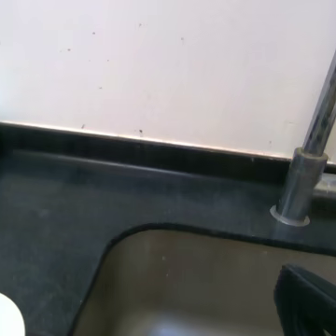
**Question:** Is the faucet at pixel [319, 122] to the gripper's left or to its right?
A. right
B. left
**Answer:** A. right

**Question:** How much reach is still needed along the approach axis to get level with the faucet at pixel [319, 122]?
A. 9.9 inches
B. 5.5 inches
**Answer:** A. 9.9 inches

